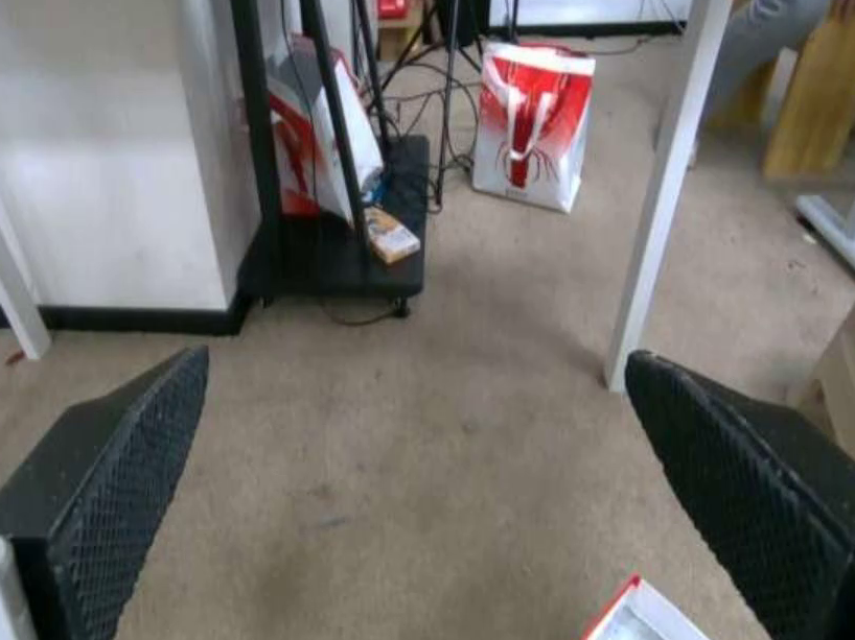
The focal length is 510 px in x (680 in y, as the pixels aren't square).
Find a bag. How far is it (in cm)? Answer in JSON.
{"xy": [535, 85], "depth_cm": 130.3}
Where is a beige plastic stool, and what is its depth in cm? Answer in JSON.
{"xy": [835, 398], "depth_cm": 76.4}
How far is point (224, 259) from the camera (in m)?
1.063
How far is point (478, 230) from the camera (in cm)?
135.8
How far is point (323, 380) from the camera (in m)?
1.005
